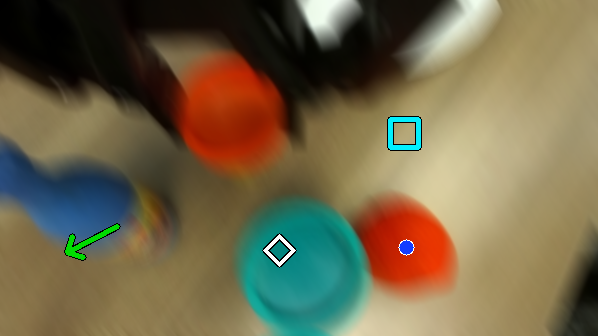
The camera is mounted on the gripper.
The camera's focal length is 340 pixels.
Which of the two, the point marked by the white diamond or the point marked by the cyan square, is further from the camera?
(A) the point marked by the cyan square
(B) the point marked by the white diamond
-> (A)
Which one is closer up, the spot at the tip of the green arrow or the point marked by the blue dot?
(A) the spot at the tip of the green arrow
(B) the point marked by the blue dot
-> (B)
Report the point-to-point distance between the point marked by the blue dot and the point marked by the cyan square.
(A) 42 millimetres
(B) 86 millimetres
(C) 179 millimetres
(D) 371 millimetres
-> (B)
